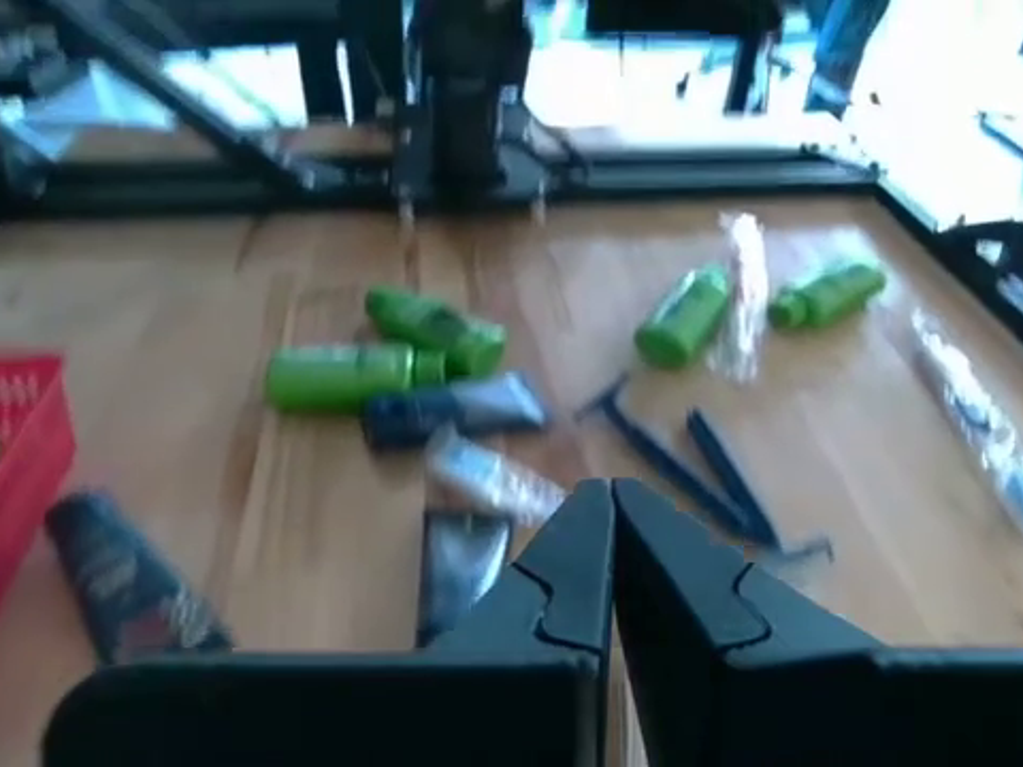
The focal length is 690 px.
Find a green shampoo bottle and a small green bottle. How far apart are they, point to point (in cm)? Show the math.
Green shampoo bottle: pixel (418, 320), depth ≈ 42.0 cm
Small green bottle: pixel (674, 333), depth ≈ 42.2 cm
Gap across the image ≈ 15.6 cm
Depth gap = 42.2 - 42.0 = 0.2 cm
Straight-line distance = √(gap across the image² + depth gap²) = √(15.6² + 0.2²) = 15.6 cm
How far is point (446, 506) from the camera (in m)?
0.346
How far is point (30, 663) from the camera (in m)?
0.276
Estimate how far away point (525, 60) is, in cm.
50.4
